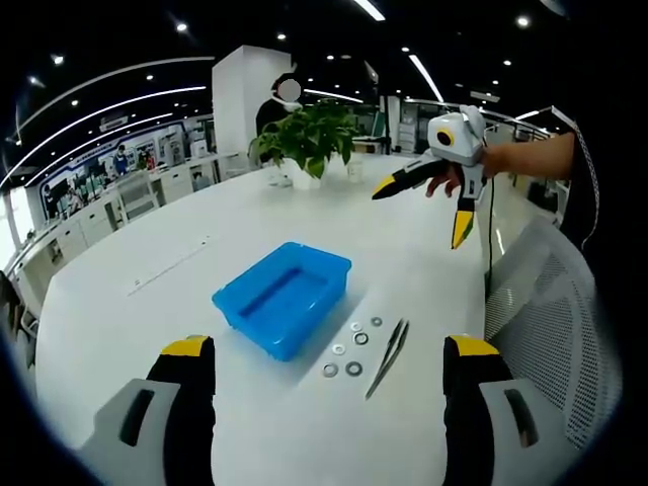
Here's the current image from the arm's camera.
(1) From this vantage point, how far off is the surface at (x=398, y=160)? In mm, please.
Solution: 1428 millimeters
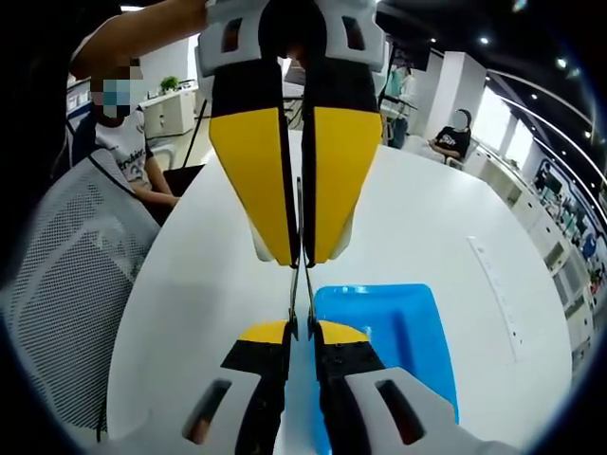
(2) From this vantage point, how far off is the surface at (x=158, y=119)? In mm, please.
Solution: 2283 millimeters
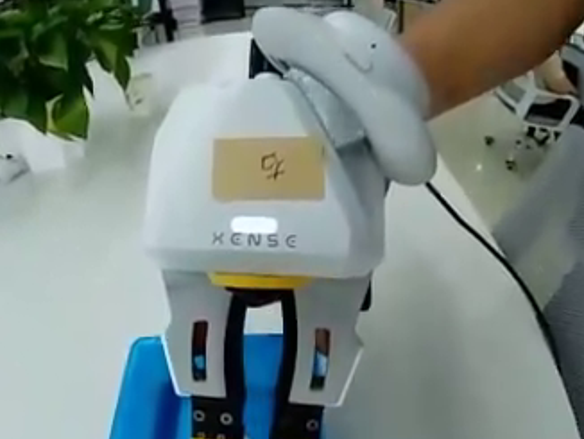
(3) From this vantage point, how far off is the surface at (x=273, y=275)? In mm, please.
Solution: 89 millimeters
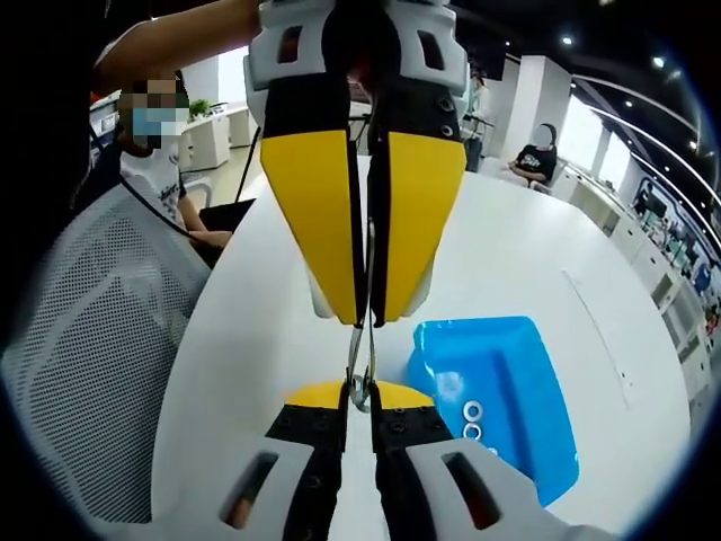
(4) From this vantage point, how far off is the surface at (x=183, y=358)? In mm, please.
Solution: 171 millimeters
